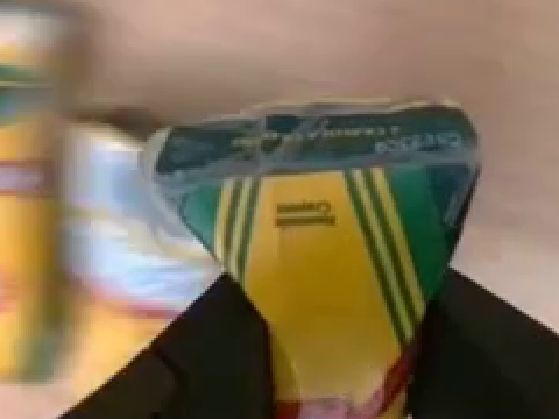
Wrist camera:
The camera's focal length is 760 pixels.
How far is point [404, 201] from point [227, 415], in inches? 1.2 inches
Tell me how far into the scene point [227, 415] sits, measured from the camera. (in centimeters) 6.7 centimeters
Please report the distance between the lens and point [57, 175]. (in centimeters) 15.9 centimeters
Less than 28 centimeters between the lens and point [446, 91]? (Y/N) Y
